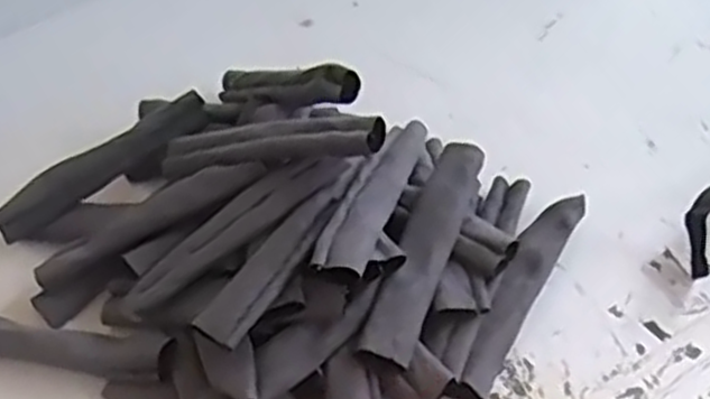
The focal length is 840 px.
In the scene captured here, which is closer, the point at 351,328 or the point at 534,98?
the point at 351,328

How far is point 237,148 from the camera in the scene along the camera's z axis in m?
0.62

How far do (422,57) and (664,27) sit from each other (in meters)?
0.23

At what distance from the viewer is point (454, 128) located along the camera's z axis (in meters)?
0.74

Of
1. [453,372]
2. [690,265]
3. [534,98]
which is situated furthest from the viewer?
[534,98]

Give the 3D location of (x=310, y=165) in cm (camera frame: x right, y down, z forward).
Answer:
(-3.2, -2.4, 60.2)

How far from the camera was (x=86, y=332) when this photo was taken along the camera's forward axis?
0.59 m

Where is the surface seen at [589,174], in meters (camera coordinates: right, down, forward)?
(0.191, -0.021, 0.682)

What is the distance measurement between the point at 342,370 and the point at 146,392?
137mm

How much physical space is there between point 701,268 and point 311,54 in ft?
1.41

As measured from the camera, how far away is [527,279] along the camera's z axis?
59.6cm

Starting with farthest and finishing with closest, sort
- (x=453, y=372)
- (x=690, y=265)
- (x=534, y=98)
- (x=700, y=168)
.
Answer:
(x=534, y=98)
(x=700, y=168)
(x=690, y=265)
(x=453, y=372)

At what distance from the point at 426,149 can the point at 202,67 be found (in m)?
0.30

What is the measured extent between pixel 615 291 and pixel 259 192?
0.27 meters

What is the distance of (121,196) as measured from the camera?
72.0 cm

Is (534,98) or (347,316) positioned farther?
(534,98)

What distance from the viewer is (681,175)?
676 millimetres

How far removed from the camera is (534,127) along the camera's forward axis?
2.374 ft

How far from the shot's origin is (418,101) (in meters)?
0.78

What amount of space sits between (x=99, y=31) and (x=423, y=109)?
0.41 metres

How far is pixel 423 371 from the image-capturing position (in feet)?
1.78

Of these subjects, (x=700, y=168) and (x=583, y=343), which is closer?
(x=583, y=343)

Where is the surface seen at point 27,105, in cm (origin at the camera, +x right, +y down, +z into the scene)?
(-37.0, -10.6, 95.8)
